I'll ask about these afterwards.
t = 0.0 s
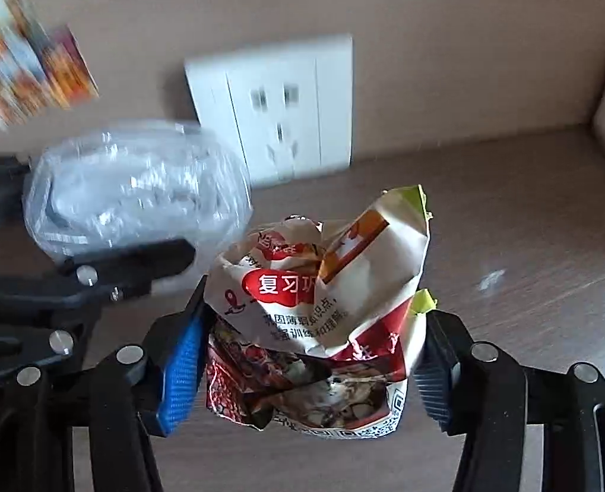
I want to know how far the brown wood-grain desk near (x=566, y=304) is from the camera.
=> Approx. 15.5 cm.
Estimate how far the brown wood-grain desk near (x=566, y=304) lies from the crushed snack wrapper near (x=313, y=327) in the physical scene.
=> Approx. 15.7 cm.
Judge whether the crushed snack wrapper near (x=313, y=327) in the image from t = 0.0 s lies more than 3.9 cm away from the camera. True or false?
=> True.
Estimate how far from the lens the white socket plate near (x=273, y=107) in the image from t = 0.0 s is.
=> Approx. 18.1 cm.
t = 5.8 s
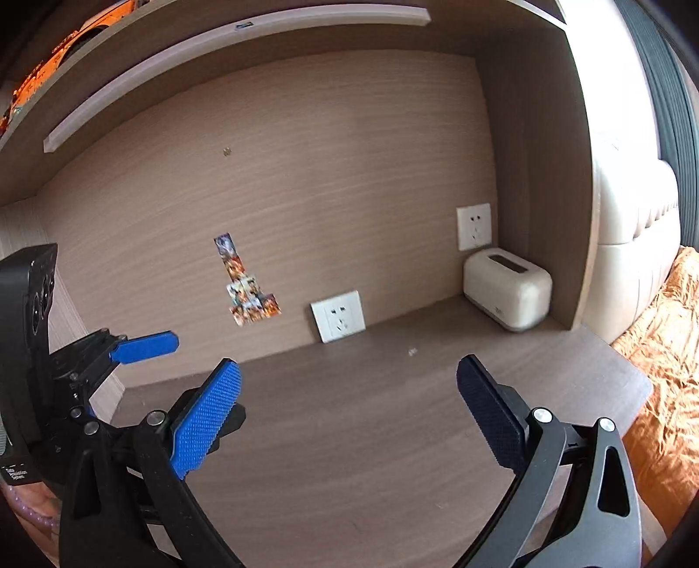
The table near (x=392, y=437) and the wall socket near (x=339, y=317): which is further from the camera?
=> The wall socket.
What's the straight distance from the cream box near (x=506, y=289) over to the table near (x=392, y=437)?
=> Approx. 28.9 cm.
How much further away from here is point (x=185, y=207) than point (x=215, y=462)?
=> Approx. 6.5 cm.
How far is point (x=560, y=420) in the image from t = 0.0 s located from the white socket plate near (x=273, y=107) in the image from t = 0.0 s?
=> Approx. 18.1 cm.
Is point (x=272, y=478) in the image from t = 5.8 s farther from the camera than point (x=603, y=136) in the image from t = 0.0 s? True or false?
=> True.
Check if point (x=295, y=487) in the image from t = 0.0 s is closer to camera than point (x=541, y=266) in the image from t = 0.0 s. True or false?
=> True.
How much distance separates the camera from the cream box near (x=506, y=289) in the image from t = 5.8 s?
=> Approx. 38.5 cm.
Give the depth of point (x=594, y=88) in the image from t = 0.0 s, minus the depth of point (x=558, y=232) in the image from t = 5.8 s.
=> -13.3 cm.
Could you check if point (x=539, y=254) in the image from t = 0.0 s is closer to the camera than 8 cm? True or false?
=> False.
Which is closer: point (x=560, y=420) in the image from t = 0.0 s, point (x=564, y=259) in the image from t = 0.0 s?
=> Point (x=560, y=420) in the image from t = 0.0 s.
